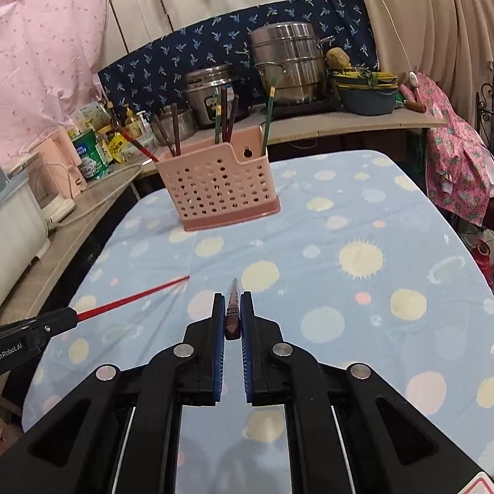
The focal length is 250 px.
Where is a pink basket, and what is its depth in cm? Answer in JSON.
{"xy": [222, 184], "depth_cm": 40.4}
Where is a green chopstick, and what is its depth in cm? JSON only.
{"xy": [269, 111], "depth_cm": 37.3}
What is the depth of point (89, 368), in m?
0.28
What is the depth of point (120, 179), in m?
0.69
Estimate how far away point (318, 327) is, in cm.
24.8
